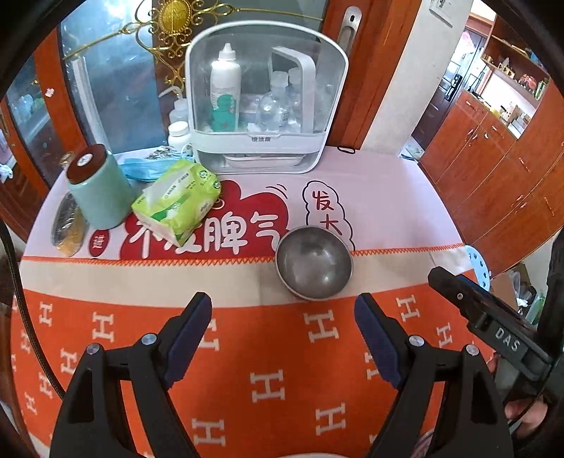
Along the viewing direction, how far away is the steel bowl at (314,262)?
Approximately 31.4 centimeters
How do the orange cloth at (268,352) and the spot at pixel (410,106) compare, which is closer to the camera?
The orange cloth at (268,352)
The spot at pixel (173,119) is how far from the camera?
Approximately 35.8 centimeters
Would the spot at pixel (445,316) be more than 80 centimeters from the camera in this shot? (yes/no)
No
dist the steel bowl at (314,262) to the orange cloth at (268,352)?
Approximately 14.5 centimeters
